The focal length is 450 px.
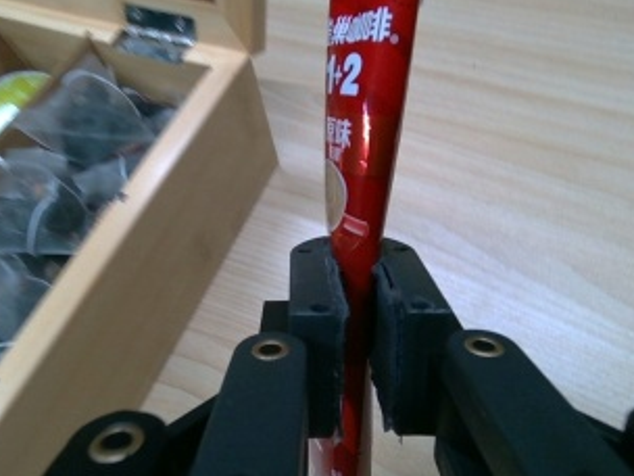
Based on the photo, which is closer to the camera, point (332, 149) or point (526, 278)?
point (332, 149)

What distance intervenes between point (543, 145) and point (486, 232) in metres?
0.064

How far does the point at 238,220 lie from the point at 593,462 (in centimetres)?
19.7

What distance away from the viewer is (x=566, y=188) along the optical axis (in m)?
0.229

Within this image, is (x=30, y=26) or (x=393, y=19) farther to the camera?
(x=30, y=26)

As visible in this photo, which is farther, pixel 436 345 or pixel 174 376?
pixel 174 376

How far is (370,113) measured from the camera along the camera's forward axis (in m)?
0.080

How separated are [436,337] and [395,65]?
0.046 meters

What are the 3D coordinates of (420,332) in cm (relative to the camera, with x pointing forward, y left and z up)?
(7.6, -1.7, -1.6)

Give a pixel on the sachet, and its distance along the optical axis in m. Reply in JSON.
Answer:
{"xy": [370, 149], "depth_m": 0.082}

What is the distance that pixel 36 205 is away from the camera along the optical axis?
0.552 feet

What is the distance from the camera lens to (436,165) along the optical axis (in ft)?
0.796

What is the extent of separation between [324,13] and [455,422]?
11.85 inches

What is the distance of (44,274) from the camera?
0.172 meters

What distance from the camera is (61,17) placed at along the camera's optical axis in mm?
212

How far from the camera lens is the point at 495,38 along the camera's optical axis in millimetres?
284

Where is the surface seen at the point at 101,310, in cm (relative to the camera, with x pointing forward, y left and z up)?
(15.3, 7.4, -2.5)

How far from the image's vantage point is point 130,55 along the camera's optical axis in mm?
201
